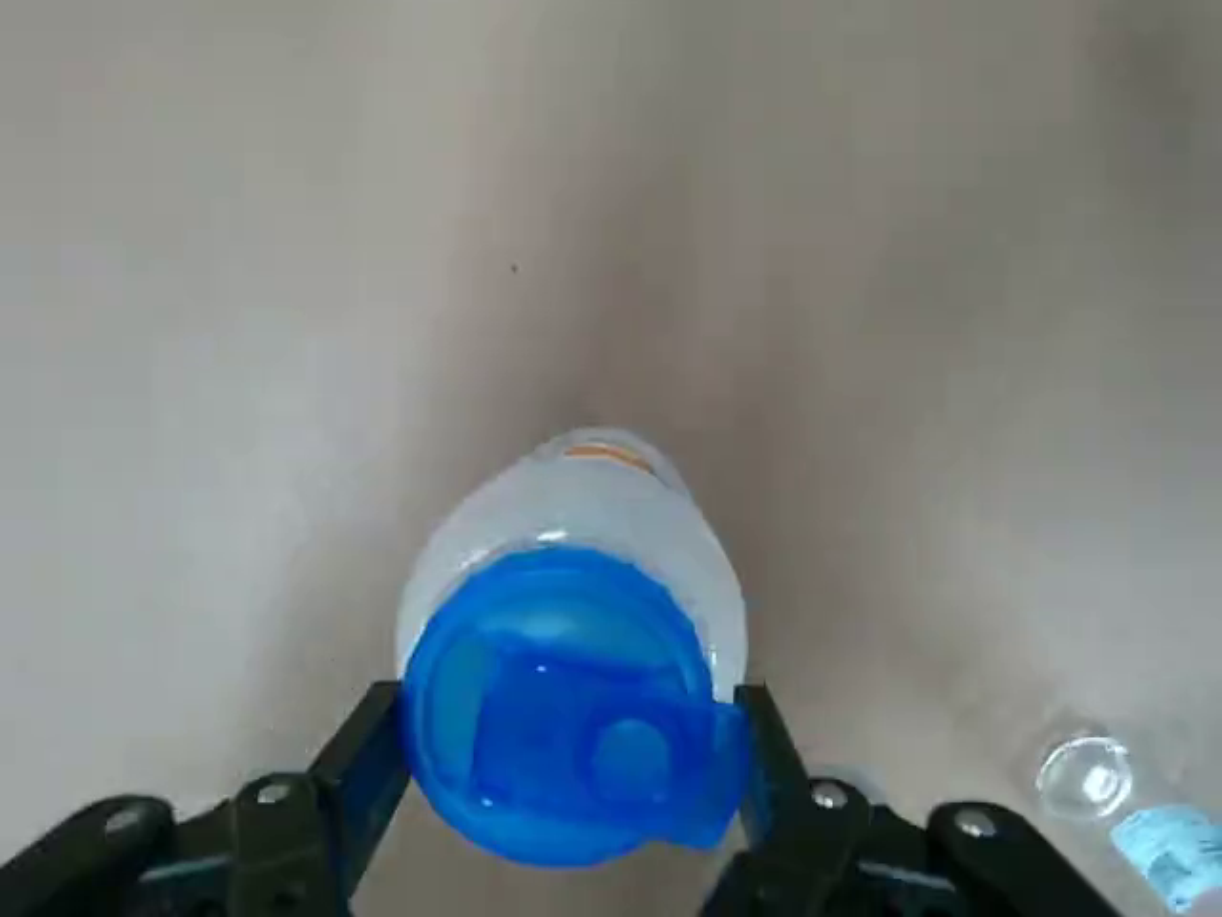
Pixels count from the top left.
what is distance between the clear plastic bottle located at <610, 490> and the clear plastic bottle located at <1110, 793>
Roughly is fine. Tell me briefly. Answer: Estimated: 0.43 m.
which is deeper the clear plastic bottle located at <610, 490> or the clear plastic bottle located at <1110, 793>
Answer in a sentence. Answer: I'd go with the clear plastic bottle located at <1110, 793>.
